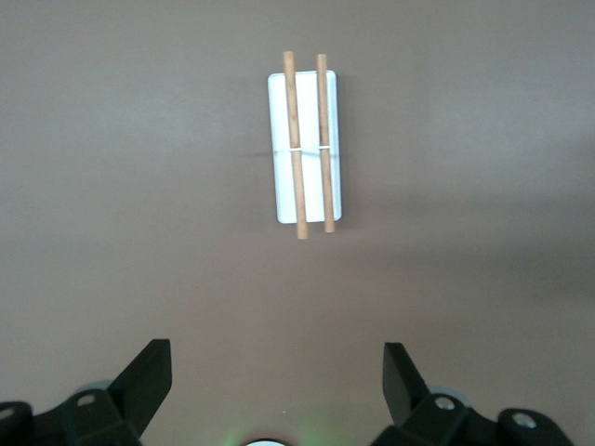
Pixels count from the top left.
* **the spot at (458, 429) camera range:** 9.6 cm
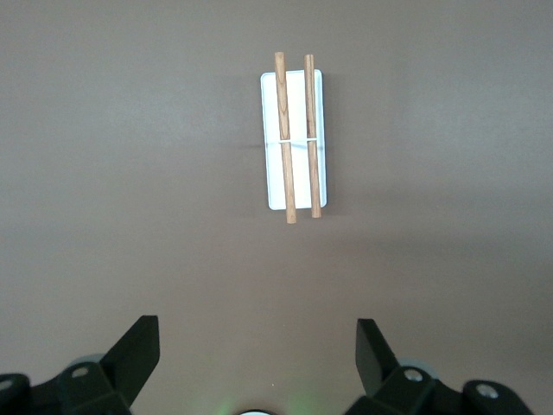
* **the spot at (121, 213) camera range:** 63.5 cm
